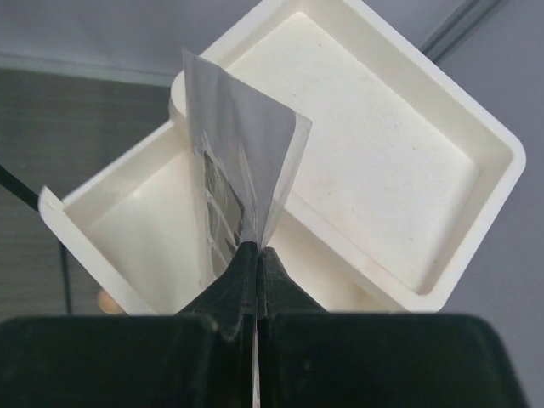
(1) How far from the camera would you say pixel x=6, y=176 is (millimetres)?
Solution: 321
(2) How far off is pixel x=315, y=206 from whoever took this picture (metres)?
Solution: 0.296
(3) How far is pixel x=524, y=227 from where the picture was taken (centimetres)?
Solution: 43.8
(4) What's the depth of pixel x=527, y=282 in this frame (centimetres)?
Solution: 43.3
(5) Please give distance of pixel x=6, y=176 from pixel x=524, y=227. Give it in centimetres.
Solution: 55.2
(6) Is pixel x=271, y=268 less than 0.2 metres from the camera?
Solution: Yep.
